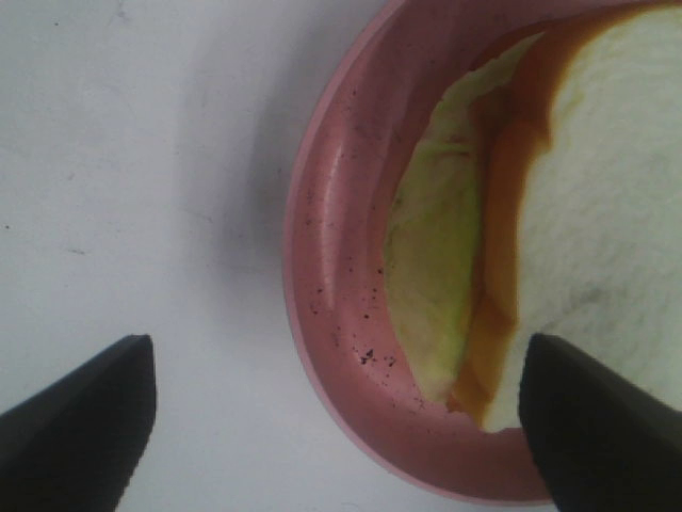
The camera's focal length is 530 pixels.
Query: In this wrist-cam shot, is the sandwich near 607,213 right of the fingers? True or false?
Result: true
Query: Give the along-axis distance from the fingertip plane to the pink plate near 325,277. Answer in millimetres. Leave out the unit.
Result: 78
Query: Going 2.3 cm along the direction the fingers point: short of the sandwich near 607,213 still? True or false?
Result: true
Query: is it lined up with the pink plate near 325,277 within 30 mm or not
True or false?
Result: true
